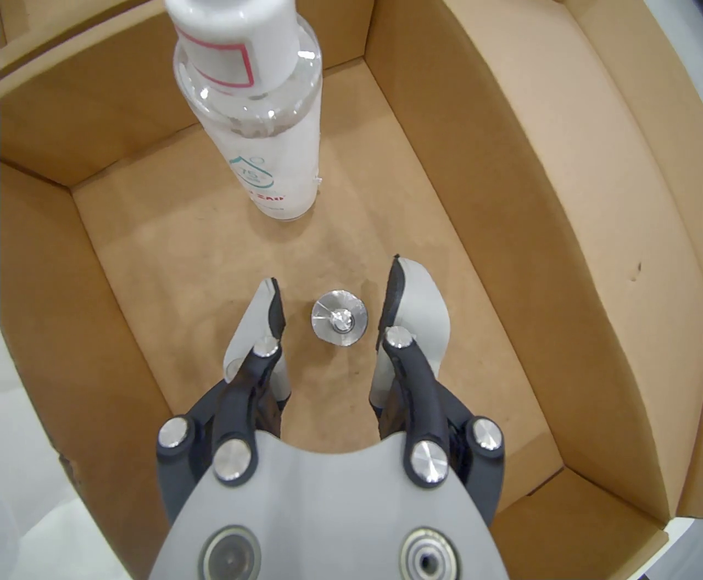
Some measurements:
Along the camera's viewing axis, the spot at (517, 77) is 0.110 meters out.
The depth at the spot at (514, 51) is 0.115 meters.
In this image, the depth of the box at (494, 165) is roughly 0.121 meters.
The real-world distance between the bottle at (258, 110) and the spot at (517, 77) is approximately 0.120 meters.
The distance between the lens and the spot at (572, 90) is 0.135 meters.
The distance of the box at (494, 165) from the spot at (98, 124) is about 0.197 meters.
Between the spot at (68, 372) and the spot at (514, 51), the distance is 0.245 meters.
